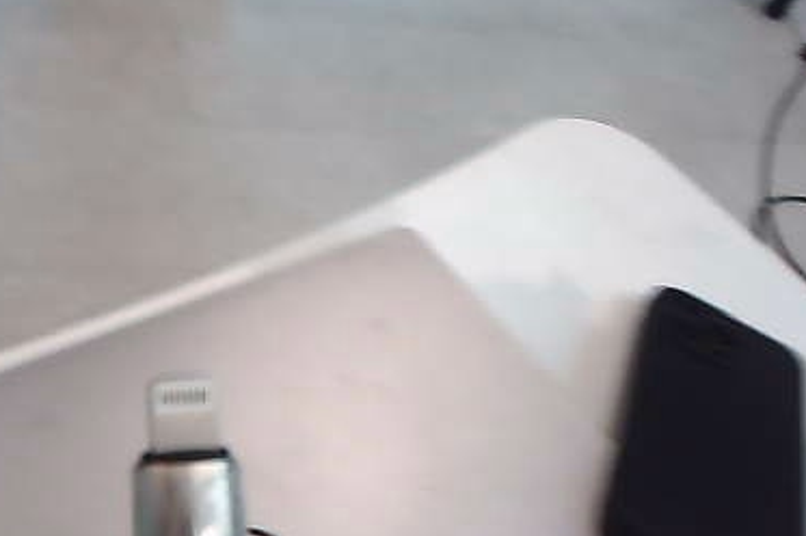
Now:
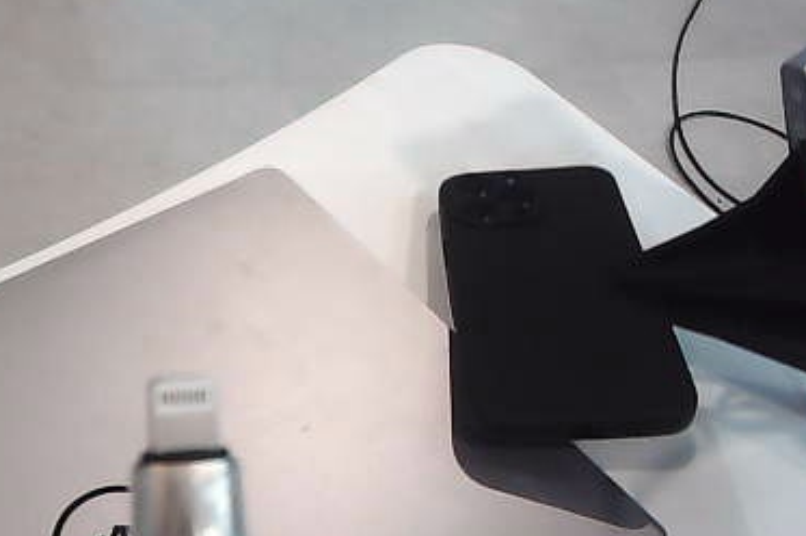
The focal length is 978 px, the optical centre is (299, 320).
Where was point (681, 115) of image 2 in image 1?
[770, 198]
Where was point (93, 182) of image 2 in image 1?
[183, 215]
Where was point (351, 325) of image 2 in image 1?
[479, 392]
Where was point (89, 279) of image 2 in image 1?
[228, 323]
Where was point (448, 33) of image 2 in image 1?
[542, 97]
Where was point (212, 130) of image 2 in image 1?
[302, 174]
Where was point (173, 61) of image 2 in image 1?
[269, 104]
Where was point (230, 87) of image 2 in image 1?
[322, 133]
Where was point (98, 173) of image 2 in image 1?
[188, 207]
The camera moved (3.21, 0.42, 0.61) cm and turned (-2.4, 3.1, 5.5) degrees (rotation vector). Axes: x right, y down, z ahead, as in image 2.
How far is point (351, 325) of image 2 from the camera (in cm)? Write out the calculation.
Same point in image 1: (479, 392)
Lens distortion: small
Without the rotation = (479, 392) rotated by (2.4, -3.1, -5.5) degrees = (429, 336)
Disparity in x = 429 - 351 = 78 px
Pixels from centre = 429 - 299 = 130 px
Depth = (focal length * move right - pixels from centre * move ahead) / disparity = (978 * 3.21 - 130 * 0.61) / 78 = (3139.38 - 79.3) / 78 = 3060.08 / 78 = 39.2 cm
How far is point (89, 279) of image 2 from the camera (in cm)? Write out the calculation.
Same point in image 1: (228, 323)
Lens distortion: small
Without the rotation = (228, 323) rotated by (2.4, -3.1, -5.5) degrees = (173, 291)
Disparity in x = 173 - 89 = 84 px
Pixels from centre = 173 - 299 = -126 px
Depth = (focal length * move right - pixels from centre * move ahead) / disparity = (978 * 3.21 - (-126) * 0.61) / 84 = (3139.38 - (-76.86)) / 84 = 3216.24 / 84 = 38.3 cm
